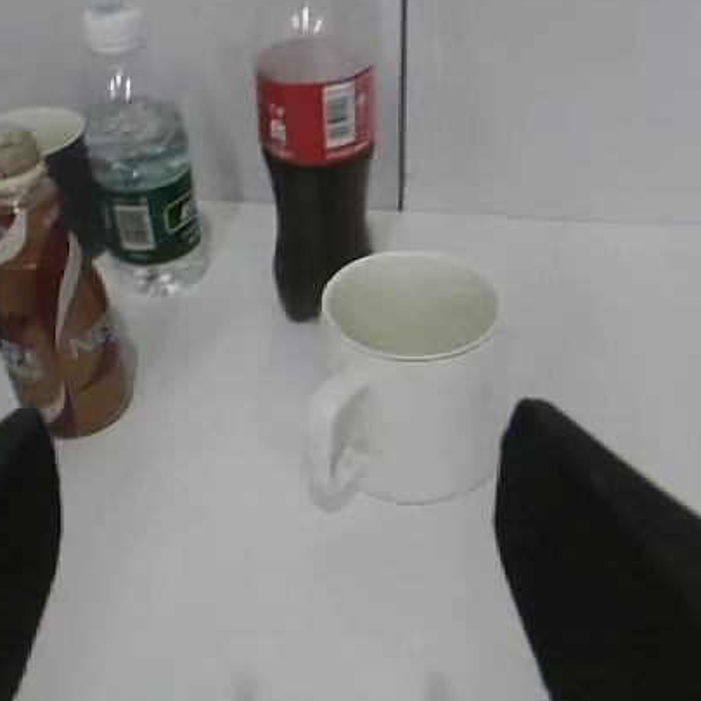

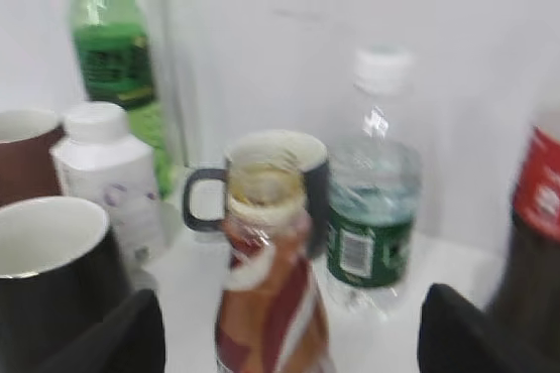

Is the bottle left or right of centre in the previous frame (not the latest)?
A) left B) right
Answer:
A
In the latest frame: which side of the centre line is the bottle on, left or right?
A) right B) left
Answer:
A
